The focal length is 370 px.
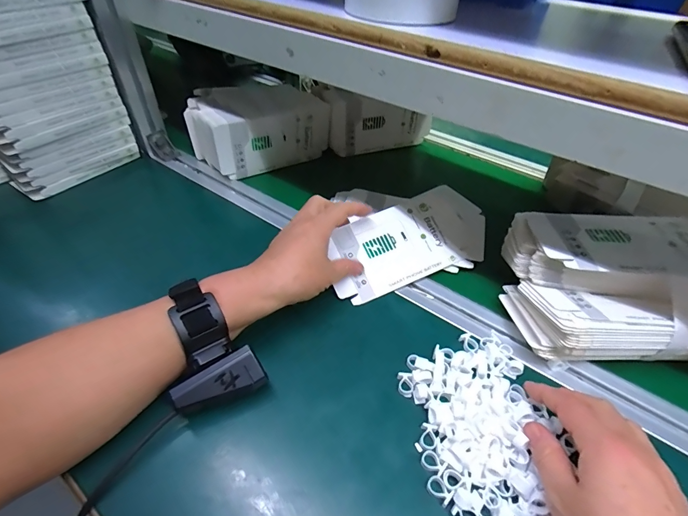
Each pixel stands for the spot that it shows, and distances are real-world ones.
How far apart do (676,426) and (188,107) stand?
2.172 ft

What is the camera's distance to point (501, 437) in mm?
276

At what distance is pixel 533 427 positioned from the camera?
27.2 cm

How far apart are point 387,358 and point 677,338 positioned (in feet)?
0.790

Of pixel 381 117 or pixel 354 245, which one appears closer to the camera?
pixel 354 245

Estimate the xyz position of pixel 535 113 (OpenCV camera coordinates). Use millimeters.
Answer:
(135, -101, 258)

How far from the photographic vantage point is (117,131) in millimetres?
523

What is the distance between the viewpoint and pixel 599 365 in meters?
0.343

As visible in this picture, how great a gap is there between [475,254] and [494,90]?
0.204 metres

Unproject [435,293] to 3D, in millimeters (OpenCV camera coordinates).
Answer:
(101, 39, 403)

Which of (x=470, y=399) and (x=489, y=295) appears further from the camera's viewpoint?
(x=489, y=295)

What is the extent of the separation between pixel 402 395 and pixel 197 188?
0.419 m

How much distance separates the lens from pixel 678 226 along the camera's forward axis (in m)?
0.350

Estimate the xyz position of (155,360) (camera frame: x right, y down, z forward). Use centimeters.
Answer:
(-14.0, 7.6, 27.2)

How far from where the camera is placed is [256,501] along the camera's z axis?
25.7cm

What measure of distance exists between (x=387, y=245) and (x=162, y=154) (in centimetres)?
40.6

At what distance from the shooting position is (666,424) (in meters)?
0.310

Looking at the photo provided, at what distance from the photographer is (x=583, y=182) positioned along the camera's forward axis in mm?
437

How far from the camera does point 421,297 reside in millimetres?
399

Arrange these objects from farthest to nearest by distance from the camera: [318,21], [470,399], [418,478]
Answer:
[318,21], [470,399], [418,478]

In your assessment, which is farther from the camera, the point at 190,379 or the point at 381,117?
the point at 381,117

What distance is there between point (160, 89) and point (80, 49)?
47.5cm

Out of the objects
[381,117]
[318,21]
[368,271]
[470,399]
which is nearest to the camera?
[470,399]
